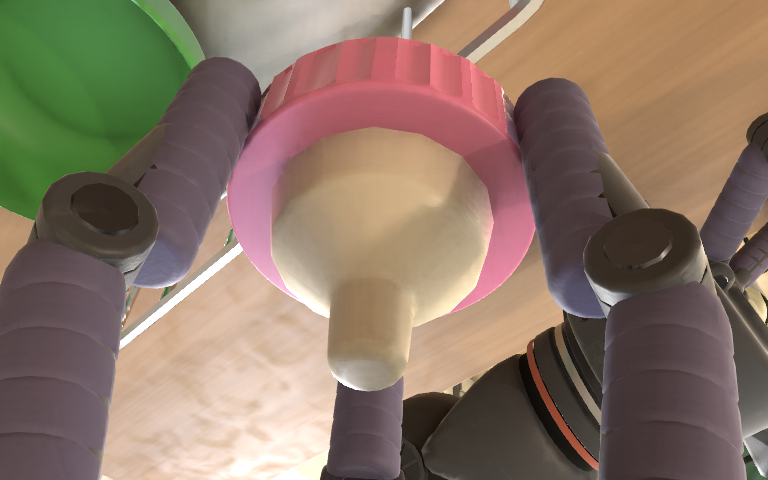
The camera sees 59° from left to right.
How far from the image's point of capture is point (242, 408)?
462 mm

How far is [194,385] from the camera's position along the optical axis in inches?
17.63

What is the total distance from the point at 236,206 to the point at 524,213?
5.3 centimetres

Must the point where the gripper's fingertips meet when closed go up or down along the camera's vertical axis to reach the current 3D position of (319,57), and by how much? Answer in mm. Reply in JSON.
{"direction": "up", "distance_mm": 26}

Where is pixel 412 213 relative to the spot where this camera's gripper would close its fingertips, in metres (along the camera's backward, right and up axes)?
(0.023, 0.005, -0.002)

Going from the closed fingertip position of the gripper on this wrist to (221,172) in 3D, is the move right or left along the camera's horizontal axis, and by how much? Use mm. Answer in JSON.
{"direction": "left", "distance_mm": 24}

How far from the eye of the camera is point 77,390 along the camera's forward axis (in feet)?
0.223

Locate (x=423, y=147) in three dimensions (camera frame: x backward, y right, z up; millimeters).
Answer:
(-111, 7, 15)

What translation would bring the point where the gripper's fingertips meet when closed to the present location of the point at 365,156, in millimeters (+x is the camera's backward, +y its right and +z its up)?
(21, -2, 7)

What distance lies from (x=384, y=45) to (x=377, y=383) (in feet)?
0.187

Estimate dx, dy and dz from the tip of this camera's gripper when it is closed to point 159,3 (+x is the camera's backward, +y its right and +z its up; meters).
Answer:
(-0.104, -0.078, 0.076)

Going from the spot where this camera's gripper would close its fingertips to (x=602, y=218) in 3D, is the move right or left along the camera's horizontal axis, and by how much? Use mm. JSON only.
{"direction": "right", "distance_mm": 30}

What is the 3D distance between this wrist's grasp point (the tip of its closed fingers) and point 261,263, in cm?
2.7

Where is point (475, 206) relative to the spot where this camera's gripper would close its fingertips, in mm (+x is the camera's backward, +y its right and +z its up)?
(16, 16, -1)

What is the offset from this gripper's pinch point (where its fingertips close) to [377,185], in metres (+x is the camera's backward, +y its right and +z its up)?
(0.024, 0.000, 0.002)

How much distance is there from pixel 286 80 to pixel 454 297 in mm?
49

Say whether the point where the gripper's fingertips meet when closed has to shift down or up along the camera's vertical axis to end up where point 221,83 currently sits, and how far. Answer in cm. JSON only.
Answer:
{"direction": "up", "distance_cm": 2.0}

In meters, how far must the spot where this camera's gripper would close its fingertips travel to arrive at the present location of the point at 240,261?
0.251

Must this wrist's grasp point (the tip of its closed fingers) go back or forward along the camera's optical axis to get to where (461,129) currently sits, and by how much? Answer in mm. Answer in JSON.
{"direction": "back", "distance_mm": 18}

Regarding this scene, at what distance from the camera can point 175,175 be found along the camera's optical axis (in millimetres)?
95
